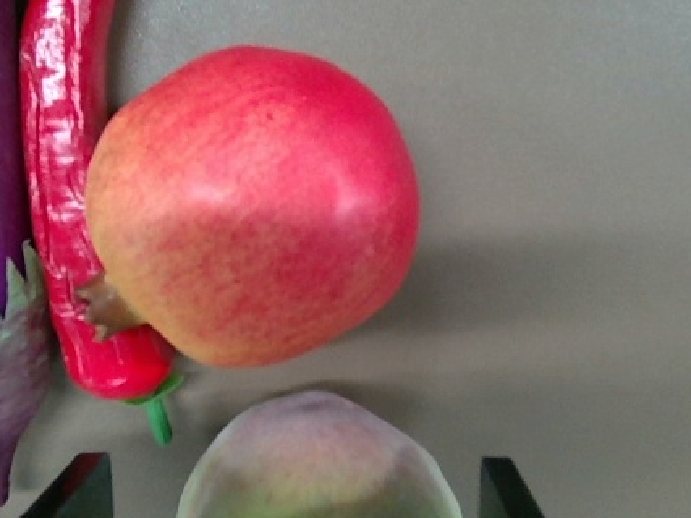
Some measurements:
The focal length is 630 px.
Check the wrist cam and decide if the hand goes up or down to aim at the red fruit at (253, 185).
Up.
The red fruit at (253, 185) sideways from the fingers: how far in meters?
Left by 0.007 metres.
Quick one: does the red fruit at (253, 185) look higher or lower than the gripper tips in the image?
Higher.
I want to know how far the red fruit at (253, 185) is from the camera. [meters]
0.125 metres.
